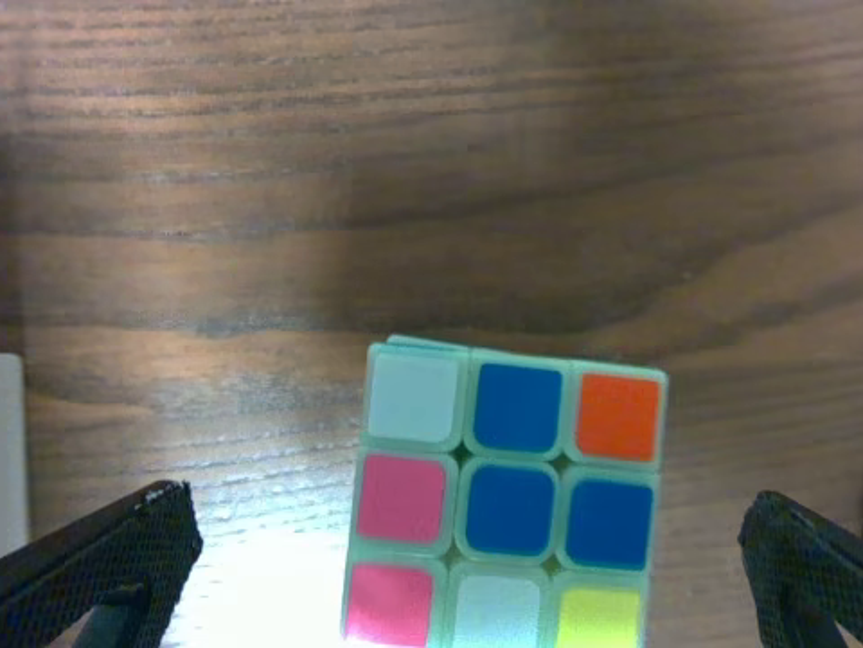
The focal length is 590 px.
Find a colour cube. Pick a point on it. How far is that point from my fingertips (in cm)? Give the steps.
Where the fingertips would meet: pixel (460, 536), depth ≈ 9.5 cm
Colour cube: pixel (500, 548), depth ≈ 10.3 cm
Ahead = object depth - fingertip depth = 10.3 - 9.5 = 0.8 cm
Right of the fingertips ≈ 0.7 cm
Down from the fingertips ≈ 0.5 cm
Straight-line distance = √(ahead² + right² + down²) = √(0.8² + 0.7² + 0.5²) = 1.2 cm
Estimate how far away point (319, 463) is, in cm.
15.9
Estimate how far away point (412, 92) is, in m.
0.165
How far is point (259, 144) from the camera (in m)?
0.162
